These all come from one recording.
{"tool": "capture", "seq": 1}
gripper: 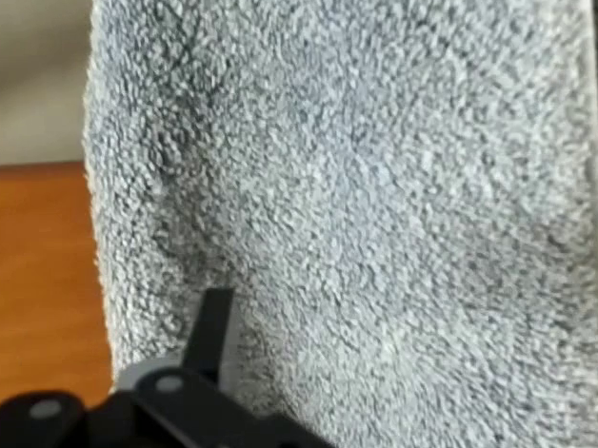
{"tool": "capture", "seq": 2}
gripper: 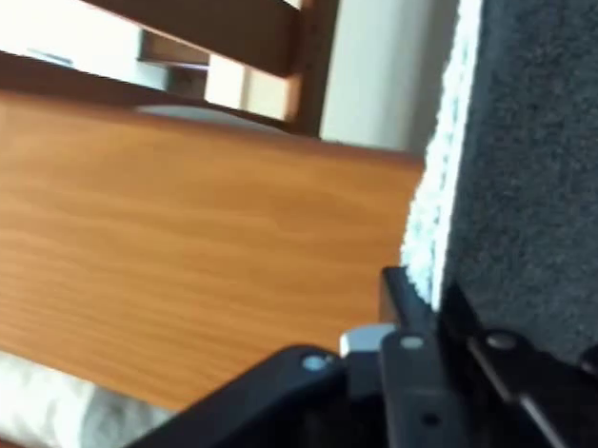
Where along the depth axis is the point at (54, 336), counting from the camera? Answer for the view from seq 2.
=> around 13.8 inches
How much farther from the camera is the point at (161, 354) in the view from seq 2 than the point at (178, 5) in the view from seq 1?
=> 4.3 inches
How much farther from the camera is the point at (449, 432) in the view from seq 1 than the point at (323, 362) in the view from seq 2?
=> 3.3 inches
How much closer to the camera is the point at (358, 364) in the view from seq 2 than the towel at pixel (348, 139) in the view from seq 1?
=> 3.2 inches
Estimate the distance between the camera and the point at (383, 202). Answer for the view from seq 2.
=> around 11.0 inches
